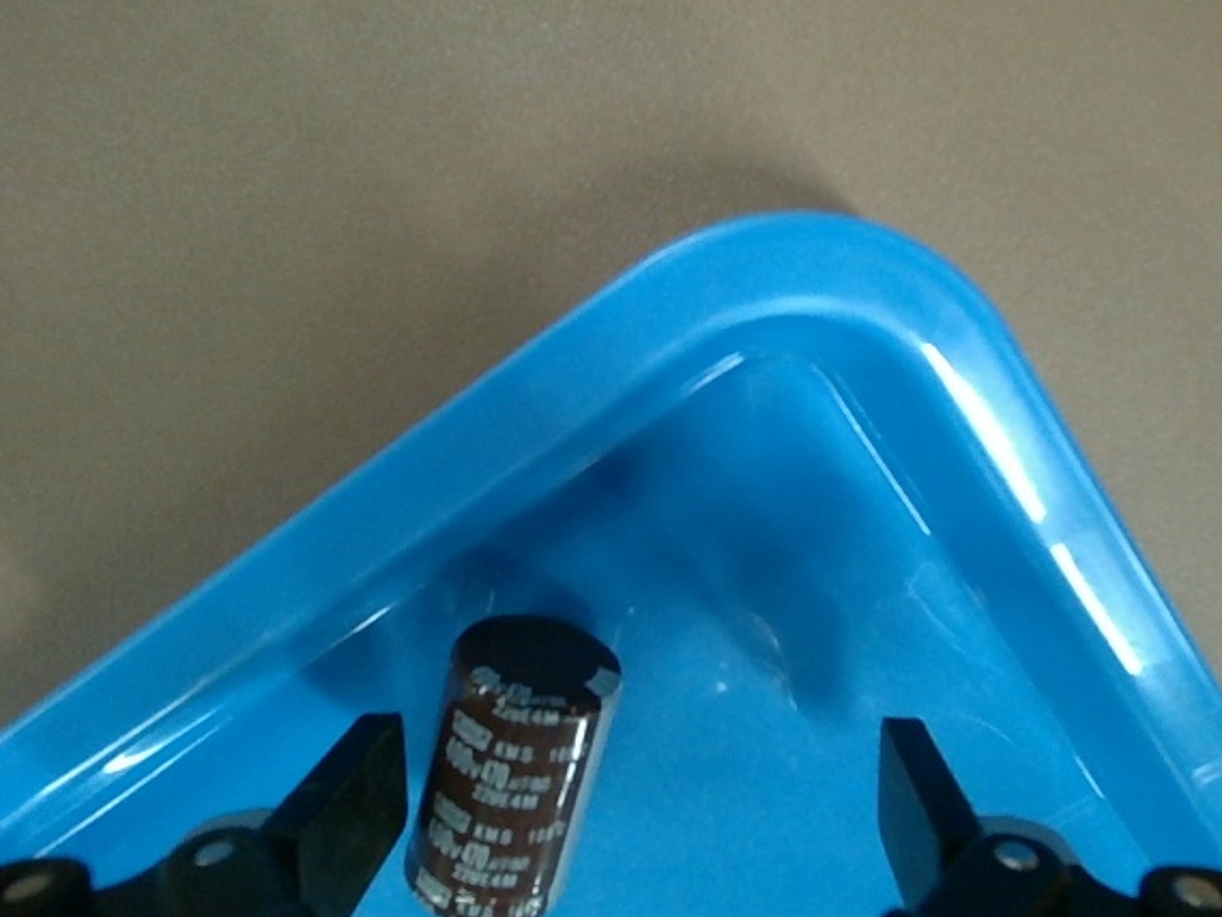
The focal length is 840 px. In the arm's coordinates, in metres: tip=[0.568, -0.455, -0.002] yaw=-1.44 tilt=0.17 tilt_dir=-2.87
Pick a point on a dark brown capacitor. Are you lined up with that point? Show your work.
Dark brown capacitor: at (516, 765)
Where the gripper would land: (642, 761)
Error right in the image ≈ -0.018 m
Error up in the image ≈ 0.021 m
Image right, in the arm's axes = (cos(yaw), sin(yaw)) = (cos(-1.44), sin(-1.44)) = (0.130, -0.991)
Image up, in the arm's axes = (-sin(yaw), cos(yaw)) = (0.991, 0.130)
Move = error right × image right + error up × image up = -0.018 × (0.130, -0.991) + 0.021 × (0.991, 0.130) = (0.018, 0.021) m
New position = tip + move = (0.568, -0.455) + (0.018, 0.021) = (0.586, -0.434) m
Distance to move = √(0.018² + 0.021²) = 0.028 m
Lined up (within 0.02 m)? 0.028 ≥ 0.02, so no
